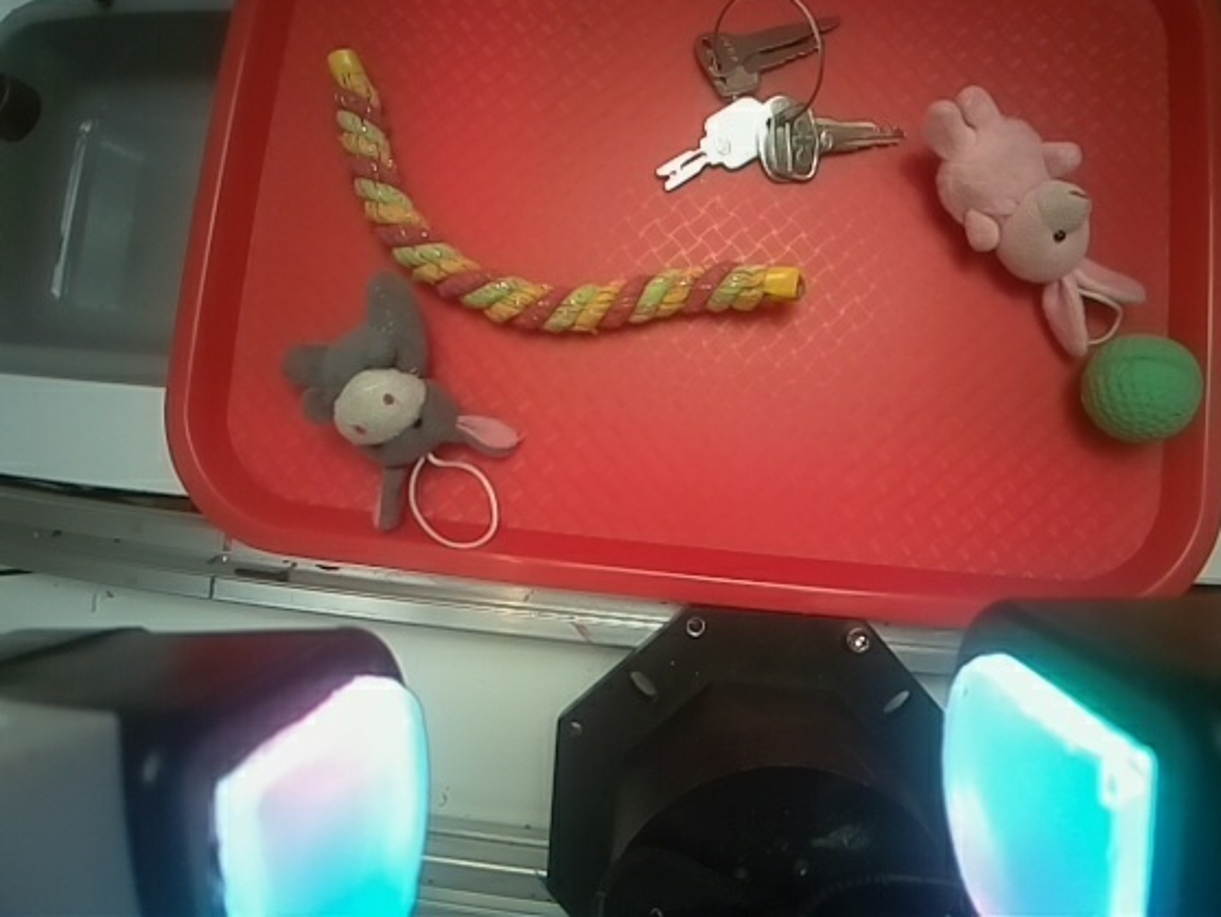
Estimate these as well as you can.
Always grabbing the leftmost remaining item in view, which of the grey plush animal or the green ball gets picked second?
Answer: The green ball.
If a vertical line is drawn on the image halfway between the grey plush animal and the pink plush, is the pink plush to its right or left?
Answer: Right.
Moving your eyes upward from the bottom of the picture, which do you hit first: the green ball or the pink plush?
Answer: The green ball.
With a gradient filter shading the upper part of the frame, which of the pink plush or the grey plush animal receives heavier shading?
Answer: The pink plush.
